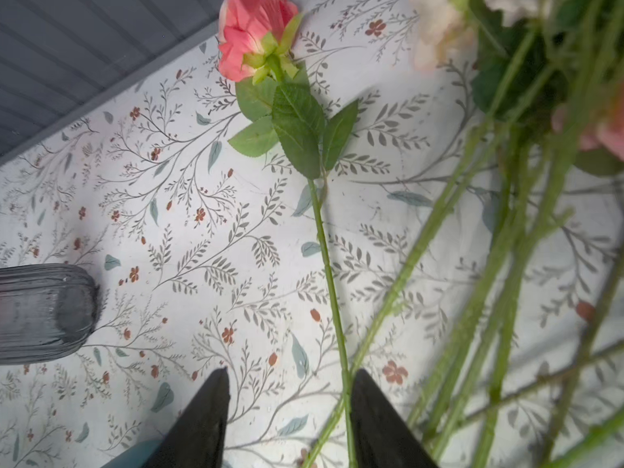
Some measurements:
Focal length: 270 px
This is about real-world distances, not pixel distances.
the spot at (279,102) → the spot at (50,223) length	15 inches
the spot at (50,223) z-depth	14 inches
est. distance the spot at (233,443) to the spot at (525,217)	10 inches
